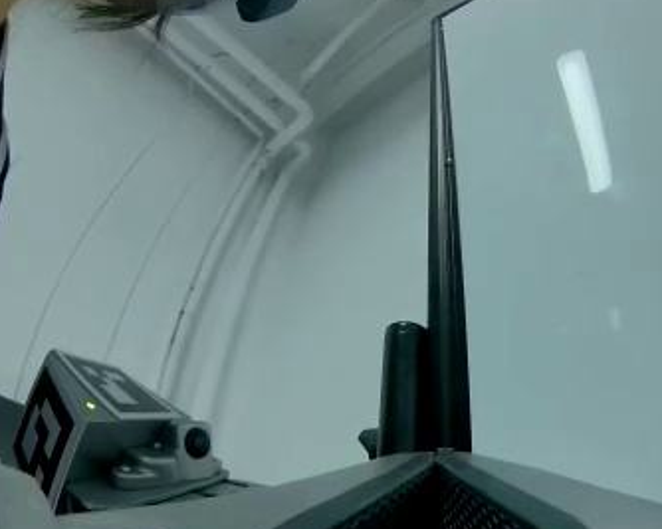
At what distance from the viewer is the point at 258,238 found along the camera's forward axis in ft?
5.196

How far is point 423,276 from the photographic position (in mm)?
870

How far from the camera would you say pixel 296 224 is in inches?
72.16

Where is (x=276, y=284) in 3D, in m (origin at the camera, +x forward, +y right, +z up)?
(1.608, -0.281, -0.099)

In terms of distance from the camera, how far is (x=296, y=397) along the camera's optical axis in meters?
1.097

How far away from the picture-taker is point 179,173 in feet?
4.875

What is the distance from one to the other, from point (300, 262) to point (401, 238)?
2.228ft

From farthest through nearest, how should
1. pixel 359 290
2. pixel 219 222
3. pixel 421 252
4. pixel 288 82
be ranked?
pixel 288 82 → pixel 219 222 → pixel 359 290 → pixel 421 252

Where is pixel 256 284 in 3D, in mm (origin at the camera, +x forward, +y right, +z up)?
(1533, -364, -93)

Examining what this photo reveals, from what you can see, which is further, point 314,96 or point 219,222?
point 314,96

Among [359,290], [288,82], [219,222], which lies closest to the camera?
[359,290]

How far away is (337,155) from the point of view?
201.2cm

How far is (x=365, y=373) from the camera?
34.34 inches

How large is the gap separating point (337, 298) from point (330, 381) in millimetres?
325

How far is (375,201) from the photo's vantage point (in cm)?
132.5

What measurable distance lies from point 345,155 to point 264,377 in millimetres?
1370

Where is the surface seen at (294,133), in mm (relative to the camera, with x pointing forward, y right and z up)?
(1667, -224, 709)

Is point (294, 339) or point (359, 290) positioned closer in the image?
point (359, 290)

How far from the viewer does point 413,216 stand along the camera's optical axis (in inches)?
41.60

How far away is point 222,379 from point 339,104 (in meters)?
1.788

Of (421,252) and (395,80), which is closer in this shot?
(421,252)

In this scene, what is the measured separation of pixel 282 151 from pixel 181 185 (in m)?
0.621

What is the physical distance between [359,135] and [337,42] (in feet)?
1.937
